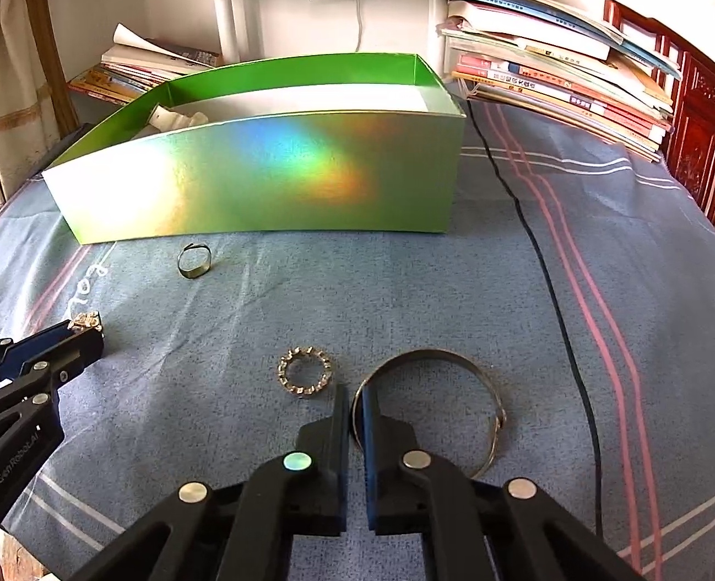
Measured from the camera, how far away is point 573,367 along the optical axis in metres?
0.132

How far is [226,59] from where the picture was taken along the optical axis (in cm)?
45.5

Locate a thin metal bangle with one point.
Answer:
(477, 368)

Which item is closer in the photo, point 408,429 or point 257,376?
point 408,429

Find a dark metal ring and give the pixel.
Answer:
(193, 262)

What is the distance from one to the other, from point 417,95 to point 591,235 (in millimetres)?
199

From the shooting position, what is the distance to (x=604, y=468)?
9.8 centimetres

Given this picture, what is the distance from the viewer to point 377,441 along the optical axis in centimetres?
8.8

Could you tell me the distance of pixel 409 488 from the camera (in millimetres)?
70

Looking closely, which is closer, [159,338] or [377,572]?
[377,572]

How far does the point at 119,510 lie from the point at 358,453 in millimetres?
105

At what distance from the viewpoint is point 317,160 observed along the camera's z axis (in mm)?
159

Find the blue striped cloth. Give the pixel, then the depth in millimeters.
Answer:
(636, 292), 160 millimeters

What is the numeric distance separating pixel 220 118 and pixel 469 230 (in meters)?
0.289

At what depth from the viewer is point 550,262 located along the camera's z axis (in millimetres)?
177

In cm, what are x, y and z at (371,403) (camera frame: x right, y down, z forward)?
(0.5, 3.8, 10.9)

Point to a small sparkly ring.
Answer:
(305,374)

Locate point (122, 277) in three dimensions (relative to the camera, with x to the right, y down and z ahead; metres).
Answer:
(-0.149, -0.010, 0.178)

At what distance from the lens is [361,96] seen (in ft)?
0.984

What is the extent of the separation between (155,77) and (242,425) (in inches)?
22.22

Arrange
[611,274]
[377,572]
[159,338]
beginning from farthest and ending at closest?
[611,274]
[159,338]
[377,572]
